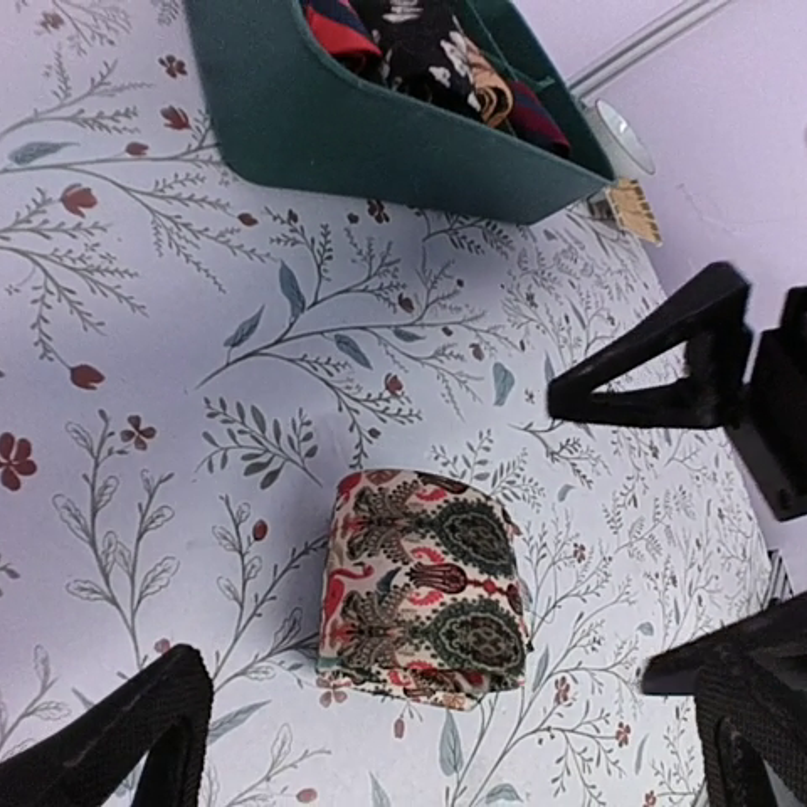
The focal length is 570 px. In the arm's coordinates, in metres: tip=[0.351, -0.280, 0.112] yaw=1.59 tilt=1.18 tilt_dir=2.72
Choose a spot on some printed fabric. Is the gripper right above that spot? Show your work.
Printed fabric: at (421, 626)
Spot straight below the gripper: (211, 680)
Error right in the image ≈ 0.043 m
Error up in the image ≈ 0.022 m
Image right, in the arm's axes = (cos(yaw), sin(yaw)) = (cos(1.59), sin(1.59)) = (-0.019, 1.000)
Image up, in the arm's axes = (-sin(yaw), cos(yaw)) = (-1.000, -0.019)
Move = error right * image right + error up * image up = 0.043 * (-0.019, 1.000) + 0.022 * (-1.000, -0.019) = (-0.023, 0.043) m
Target = tip + move = (0.351, -0.280) + (-0.023, 0.043) = (0.328, -0.237) m
Length of the move = sqrt((-0.023)^2 + 0.043^2) = 0.049 m
Lined up (within 0.02 m)? 0.049 >= 0.02, so no
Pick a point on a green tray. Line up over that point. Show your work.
Green tray: at (301, 125)
Spot straight below the gripper: (211, 680)
Error right in the image ≈ -0.031 m, after correcting for the viewing angle (in raw pixels, the point is right of the landing spot)
Error up in the image ≈ 0.206 m
Image right, in the arm's axes = (cos(yaw), sin(yaw)) = (cos(1.59), sin(1.59)) = (-0.019, 1.000)
Image up, in the arm's axes = (-sin(yaw), cos(yaw)) = (-1.000, -0.019)
Move = error right * image right + error up * image up = -0.031 * (-0.019, 1.000) + 0.206 * (-1.000, -0.019) = (-0.205, -0.035) m
Target = tip + move = (0.351, -0.280) + (-0.205, -0.035) = (0.146, -0.315) m
Length of the move = sqrt((-0.205)^2 + (-0.035)^2) = 0.208 m
Already lined up (within 0.02 m)? 0.208 >= 0.02, so no
